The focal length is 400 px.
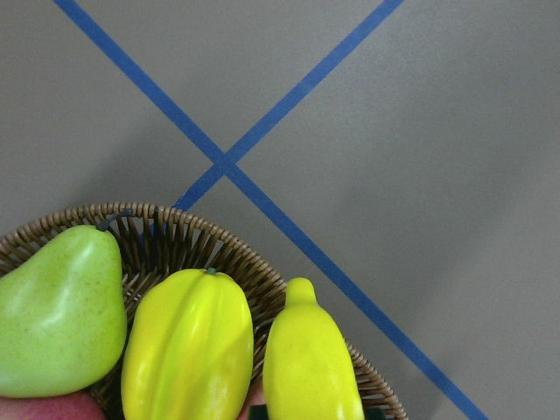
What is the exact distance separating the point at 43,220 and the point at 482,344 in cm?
30.2

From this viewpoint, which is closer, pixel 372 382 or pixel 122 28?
pixel 372 382

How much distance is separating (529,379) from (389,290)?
128mm

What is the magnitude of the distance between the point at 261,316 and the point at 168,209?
0.088 m

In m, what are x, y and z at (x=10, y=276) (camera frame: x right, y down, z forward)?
(-0.136, 0.034, 0.202)

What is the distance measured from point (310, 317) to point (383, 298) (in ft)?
0.454

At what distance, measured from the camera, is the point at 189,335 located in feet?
0.667

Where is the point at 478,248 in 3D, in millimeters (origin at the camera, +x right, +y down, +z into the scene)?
(145, 29, 295)

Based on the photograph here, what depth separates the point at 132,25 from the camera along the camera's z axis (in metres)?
0.270

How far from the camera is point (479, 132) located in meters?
0.297

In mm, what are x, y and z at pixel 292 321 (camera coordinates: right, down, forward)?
(5, 46, 164)

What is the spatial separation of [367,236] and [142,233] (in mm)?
152

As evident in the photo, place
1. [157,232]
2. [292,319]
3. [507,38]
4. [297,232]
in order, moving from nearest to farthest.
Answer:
[292,319] → [157,232] → [297,232] → [507,38]

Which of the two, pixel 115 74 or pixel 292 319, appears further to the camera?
pixel 115 74

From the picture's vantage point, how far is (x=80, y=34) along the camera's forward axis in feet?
0.872

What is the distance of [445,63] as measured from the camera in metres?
0.295

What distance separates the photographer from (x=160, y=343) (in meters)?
0.203

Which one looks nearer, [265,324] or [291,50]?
[265,324]

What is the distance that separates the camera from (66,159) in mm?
263

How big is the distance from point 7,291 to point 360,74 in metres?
0.251

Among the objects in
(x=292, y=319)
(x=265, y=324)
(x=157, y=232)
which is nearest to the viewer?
(x=292, y=319)

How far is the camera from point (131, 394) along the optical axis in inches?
7.76

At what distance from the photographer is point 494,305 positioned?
11.66 inches
